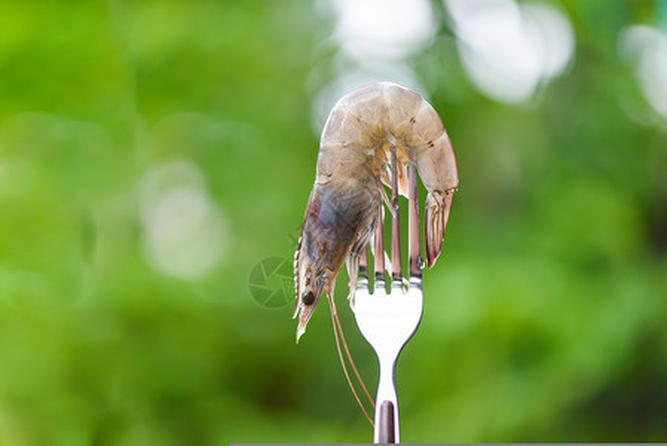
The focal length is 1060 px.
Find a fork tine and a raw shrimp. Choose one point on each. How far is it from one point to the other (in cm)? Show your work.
Fork tine: at (395, 223), depth ≈ 36.0 cm
Raw shrimp: at (363, 183), depth ≈ 38.5 cm
Offset in the image plane ≈ 1.8 cm
Depth offset = 38.5 − 36.0 = 2.5 cm
Total distance = √(offset in the image plane² + depth offset²) = √(1.8² + 2.5²) = 3.1 cm
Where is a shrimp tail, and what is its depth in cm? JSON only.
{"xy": [436, 223], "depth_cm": 39.0}
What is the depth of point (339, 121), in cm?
38.2
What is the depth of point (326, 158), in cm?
38.3
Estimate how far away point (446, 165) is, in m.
0.39
